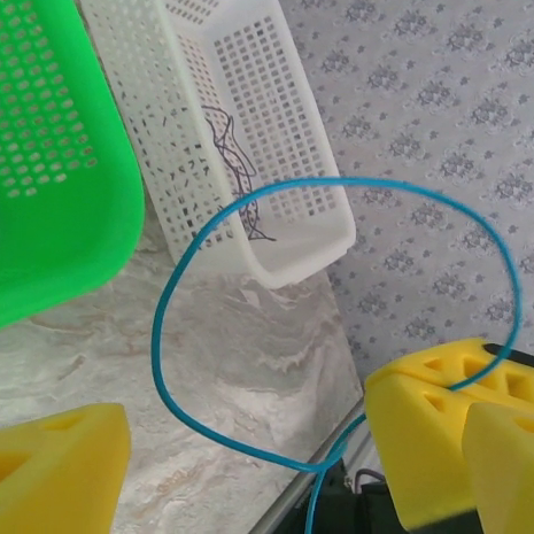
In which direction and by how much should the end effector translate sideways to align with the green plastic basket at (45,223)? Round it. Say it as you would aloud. Fifteen centimetres to the left
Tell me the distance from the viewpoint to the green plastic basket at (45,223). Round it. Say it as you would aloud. Twenty-seven centimetres
